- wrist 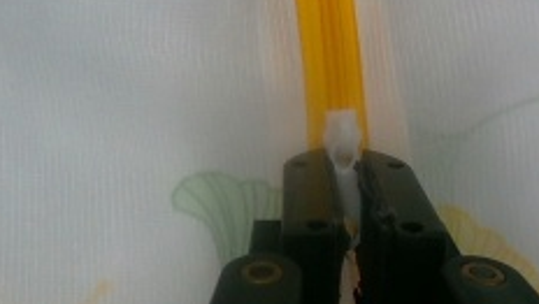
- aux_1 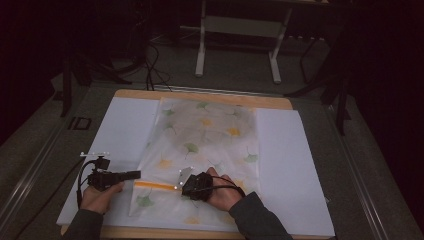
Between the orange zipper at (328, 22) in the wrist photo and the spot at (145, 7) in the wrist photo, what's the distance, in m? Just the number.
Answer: 0.040
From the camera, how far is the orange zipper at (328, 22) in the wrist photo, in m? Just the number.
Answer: 0.113
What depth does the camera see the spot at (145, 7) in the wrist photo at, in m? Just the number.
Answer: 0.109
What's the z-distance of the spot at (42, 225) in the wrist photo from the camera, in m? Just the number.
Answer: 0.103
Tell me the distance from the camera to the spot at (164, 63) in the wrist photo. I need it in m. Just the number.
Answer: 0.107
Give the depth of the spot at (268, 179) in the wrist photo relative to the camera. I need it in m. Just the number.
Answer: 0.109
